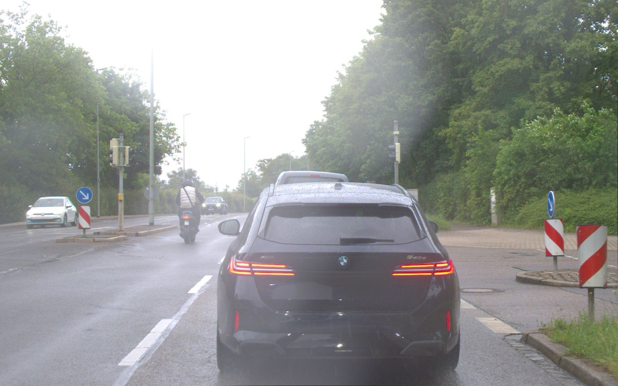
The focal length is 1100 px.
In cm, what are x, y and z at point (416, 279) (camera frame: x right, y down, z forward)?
(75, 62, 756)

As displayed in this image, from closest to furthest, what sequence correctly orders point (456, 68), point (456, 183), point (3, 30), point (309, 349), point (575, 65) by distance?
point (309, 349)
point (575, 65)
point (456, 183)
point (456, 68)
point (3, 30)

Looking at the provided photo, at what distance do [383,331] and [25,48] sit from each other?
6337cm

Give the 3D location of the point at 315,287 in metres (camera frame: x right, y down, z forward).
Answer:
(0.06, 0.67, 7.52)

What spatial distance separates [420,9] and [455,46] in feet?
13.1

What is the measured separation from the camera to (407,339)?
7536mm

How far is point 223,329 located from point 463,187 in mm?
41407

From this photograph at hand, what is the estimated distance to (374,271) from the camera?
7.52m

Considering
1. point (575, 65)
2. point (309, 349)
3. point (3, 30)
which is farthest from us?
point (3, 30)

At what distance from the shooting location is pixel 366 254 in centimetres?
756

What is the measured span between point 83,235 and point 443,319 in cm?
2222

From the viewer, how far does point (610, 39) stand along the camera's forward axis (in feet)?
148

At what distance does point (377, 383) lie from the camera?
794 cm

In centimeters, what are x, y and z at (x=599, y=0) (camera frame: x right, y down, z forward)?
(1235, -791, 4649)

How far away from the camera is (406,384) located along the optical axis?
7509mm

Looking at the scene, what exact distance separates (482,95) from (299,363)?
4515cm

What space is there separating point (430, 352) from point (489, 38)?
4156cm

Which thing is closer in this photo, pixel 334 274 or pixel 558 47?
pixel 334 274

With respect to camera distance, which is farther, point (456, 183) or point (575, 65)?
point (456, 183)

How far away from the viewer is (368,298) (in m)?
7.53

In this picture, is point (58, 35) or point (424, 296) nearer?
point (424, 296)

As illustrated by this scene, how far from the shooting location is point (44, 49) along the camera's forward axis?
6982 centimetres

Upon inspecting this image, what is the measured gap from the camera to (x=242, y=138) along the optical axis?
7684 mm
